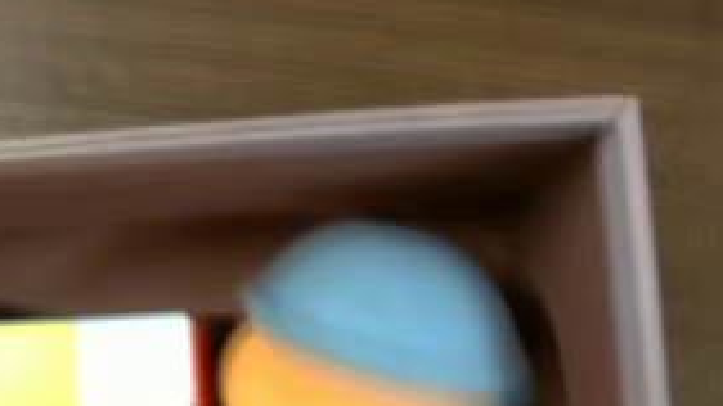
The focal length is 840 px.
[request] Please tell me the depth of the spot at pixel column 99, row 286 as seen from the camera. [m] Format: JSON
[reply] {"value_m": 0.204}
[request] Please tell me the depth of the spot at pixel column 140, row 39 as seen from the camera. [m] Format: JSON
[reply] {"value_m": 0.216}
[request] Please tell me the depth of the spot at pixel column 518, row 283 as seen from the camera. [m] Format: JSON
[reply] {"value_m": 0.190}
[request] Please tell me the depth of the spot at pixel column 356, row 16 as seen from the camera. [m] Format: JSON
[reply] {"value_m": 0.219}
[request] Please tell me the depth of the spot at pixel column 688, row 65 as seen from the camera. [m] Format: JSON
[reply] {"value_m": 0.220}
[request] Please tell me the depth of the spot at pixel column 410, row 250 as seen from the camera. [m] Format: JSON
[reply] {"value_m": 0.151}
